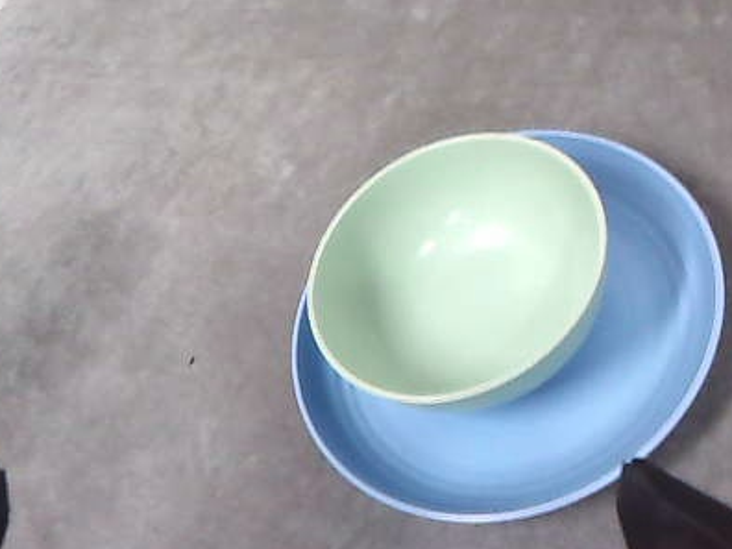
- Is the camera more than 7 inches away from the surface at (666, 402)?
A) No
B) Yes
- B)
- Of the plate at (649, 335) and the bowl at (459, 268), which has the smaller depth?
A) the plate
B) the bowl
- A)
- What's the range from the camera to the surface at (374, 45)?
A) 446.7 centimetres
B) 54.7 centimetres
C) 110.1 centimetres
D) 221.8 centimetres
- B)
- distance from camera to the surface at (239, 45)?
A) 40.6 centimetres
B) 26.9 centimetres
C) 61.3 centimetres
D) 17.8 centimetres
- C)
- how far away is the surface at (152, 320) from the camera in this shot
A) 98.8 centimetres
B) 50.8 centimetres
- B)
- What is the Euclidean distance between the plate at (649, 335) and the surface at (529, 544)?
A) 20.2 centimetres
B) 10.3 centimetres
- B)
